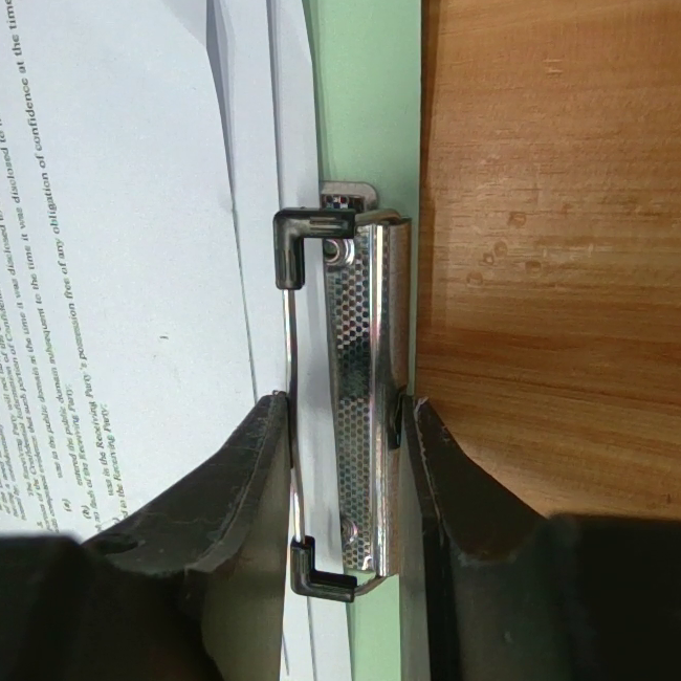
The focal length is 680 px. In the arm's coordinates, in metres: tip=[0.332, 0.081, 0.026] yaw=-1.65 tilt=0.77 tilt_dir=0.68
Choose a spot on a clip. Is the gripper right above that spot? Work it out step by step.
Clip: at (367, 354)
Going straight down, the gripper lands at: (337, 413)
Offset right in the picture: about 0.009 m
Offset up in the picture: about 0.017 m
Picture right, in the arm's axes = (cos(yaw), sin(yaw)) = (cos(-1.65), sin(-1.65)) = (-0.079, -0.997)
Picture up, in the arm's axes = (-sin(yaw), cos(yaw)) = (0.997, -0.079)
Move = offset right * picture right + offset up * picture up = 0.009 * (-0.079, -0.997) + 0.017 * (0.997, -0.079) = (0.016, -0.010) m
Target = tip + move = (0.332, 0.081) + (0.016, -0.010) = (0.348, 0.071) m
Distance to move = sqrt(0.016^2 + (-0.010)^2) = 0.019 m
Lined up (within 0.02 m)? 0.019 < 0.02, so yes
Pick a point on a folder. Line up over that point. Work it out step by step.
Folder: at (367, 56)
Going straight down, the gripper lands at: (337, 413)
Offset right in the picture: about 0.003 m
Offset up in the picture: about 0.073 m
Picture right, in the arm's axes = (cos(yaw), sin(yaw)) = (cos(-1.65), sin(-1.65)) = (-0.079, -0.997)
Picture up, in the arm's axes = (-sin(yaw), cos(yaw)) = (0.997, -0.079)
Move = offset right * picture right + offset up * picture up = 0.003 * (-0.079, -0.997) + 0.073 * (0.997, -0.079) = (0.073, -0.009) m
Target = tip + move = (0.332, 0.081) + (0.073, -0.009) = (0.405, 0.072) m
Distance to move = sqrt(0.073^2 + (-0.009)^2) = 0.074 m
Lined up before moving (within 0.02 m)? 0.074 >= 0.02, so no
